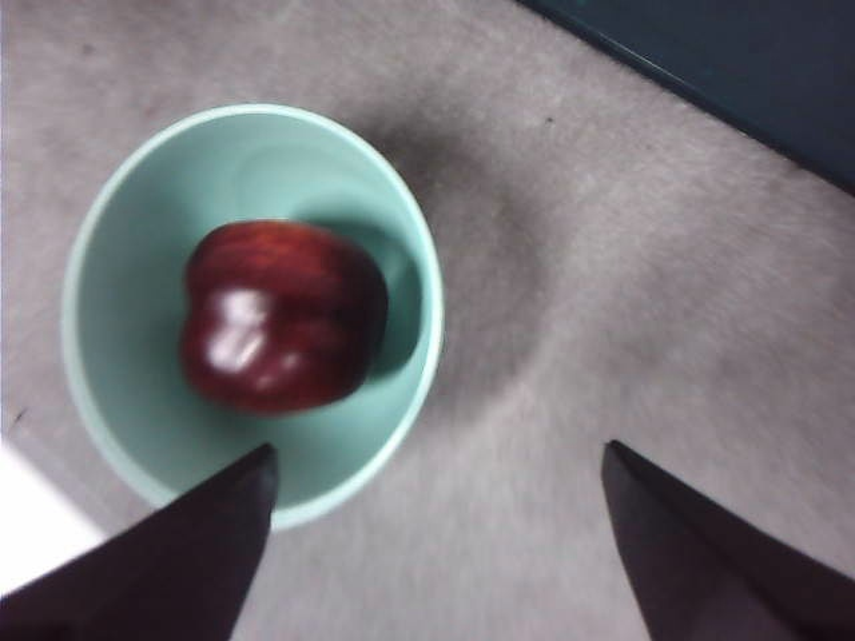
Operator: how far till the fingertips are even with the plum @ (283, 317)
[A] 5.7cm
[B] 3.5cm
Robot: A
Operator: In which direction and by how much should the end effector translate sideways to align with the bowl @ (148, 200)?
[A] 9.4cm left
[B] 9.4cm right
Robot: A
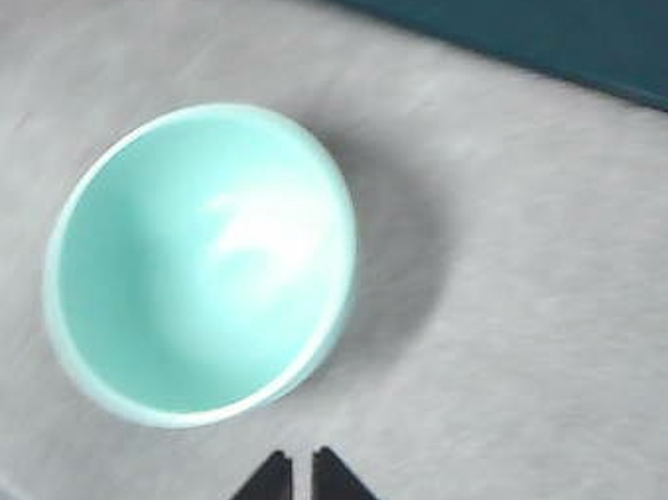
Operator: how far till the fingertips are even with the teal bowl @ (200, 264)
[A] 25.0cm
[B] 38.1cm
Robot: A
Operator: In which direction and by how much should the end effector translate sideways to align with the teal bowl @ (200, 264)?
[A] 4.2cm left
[B] 4.2cm right
Robot: A
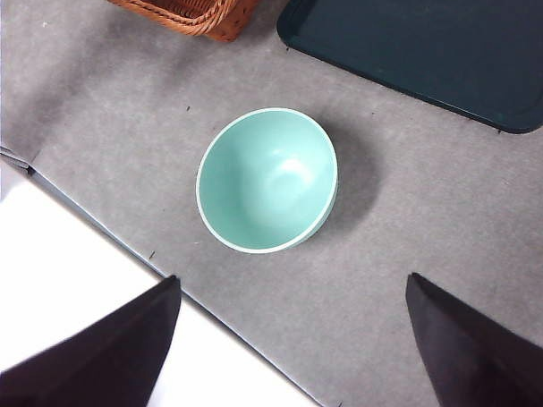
Operator: how far till the fingertips are even with the bowl @ (267, 180)
[A] 12.8cm
[B] 24.8cm
Robot: B
Operator: In which direction and by how much should the end effector translate sideways to align with the tray @ (438, 40)?
[A] 12.8cm left
[B] 12.8cm right
Robot: B
